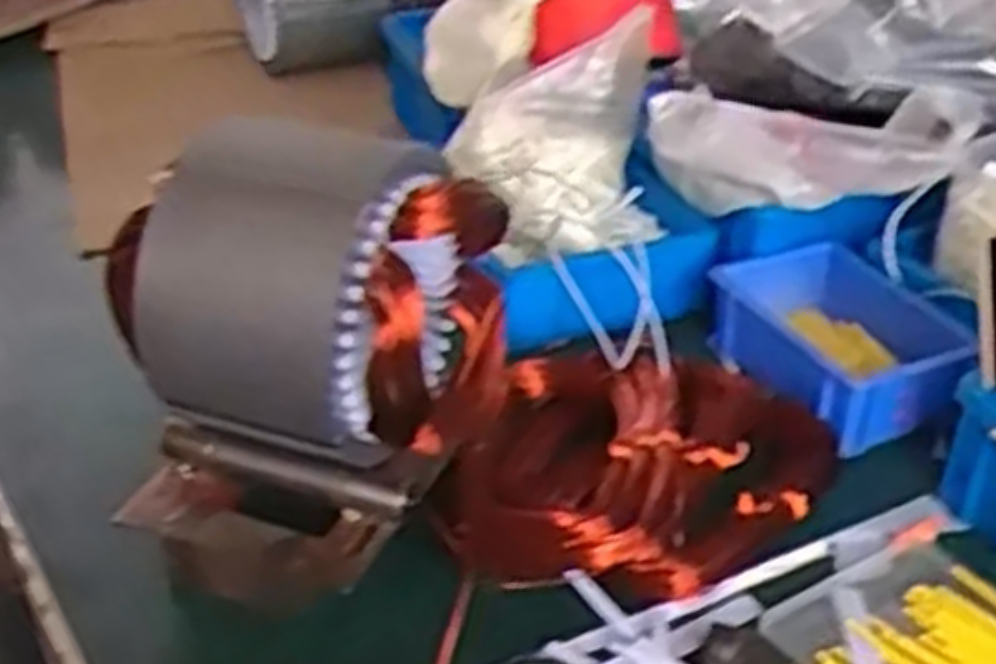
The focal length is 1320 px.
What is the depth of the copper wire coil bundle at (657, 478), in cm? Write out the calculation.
Opposite edges: (434, 418), (838, 460)
Actual span ~ 21.5 cm
Span in the image = sqrt((838 - 434)**2 + (460 - 418)**2) = 406 px
Depth = focal length * actual span / span in the image = 1320 * 21.5 / 406 = 69.9 cm
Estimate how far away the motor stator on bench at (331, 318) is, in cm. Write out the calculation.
Opposite edges: (108, 301), (501, 301)
Actual span ~ 19.5 cm
Span in the image = 501 - 108 = 393 px
Depth = focal length * actual span / span in the image = 1320 * 19.5 / 393 = 65.5 cm
